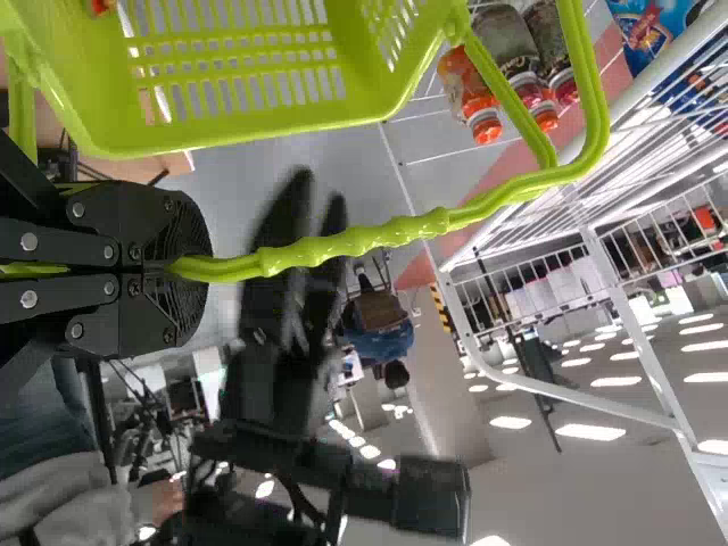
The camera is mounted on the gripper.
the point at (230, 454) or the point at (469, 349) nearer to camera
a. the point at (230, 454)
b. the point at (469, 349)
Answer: a. the point at (230, 454)
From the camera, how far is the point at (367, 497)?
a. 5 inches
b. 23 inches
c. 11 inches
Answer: c. 11 inches
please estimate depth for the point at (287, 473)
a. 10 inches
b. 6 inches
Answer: a. 10 inches
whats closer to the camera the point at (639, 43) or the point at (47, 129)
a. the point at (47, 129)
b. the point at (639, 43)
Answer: b. the point at (639, 43)
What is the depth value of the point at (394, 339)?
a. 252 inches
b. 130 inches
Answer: b. 130 inches
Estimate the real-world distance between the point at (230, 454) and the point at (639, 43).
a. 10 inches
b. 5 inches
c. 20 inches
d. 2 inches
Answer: c. 20 inches
